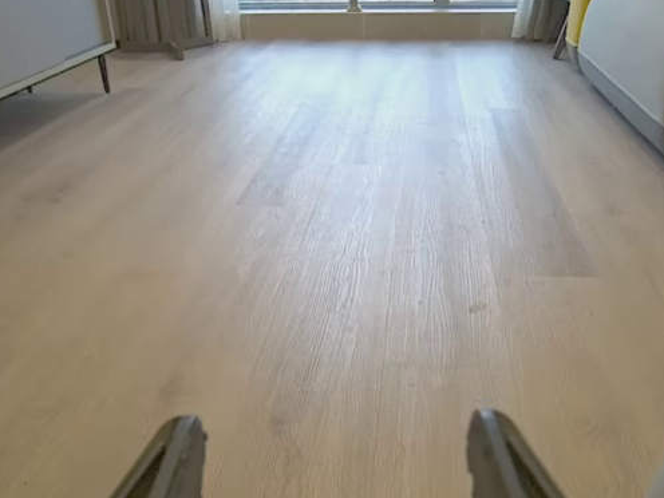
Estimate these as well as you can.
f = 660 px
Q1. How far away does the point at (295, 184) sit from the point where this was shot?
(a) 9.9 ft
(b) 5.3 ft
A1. (b) 5.3 ft

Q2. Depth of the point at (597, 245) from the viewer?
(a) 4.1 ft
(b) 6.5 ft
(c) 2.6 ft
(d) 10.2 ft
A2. (a) 4.1 ft

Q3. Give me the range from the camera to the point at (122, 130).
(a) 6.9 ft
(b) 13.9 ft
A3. (a) 6.9 ft

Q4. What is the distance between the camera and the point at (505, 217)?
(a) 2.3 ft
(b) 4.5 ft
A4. (b) 4.5 ft

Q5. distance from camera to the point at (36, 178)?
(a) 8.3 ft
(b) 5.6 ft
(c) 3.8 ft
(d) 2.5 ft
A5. (b) 5.6 ft

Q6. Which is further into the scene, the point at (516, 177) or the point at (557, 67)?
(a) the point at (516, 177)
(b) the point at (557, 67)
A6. (b) the point at (557, 67)

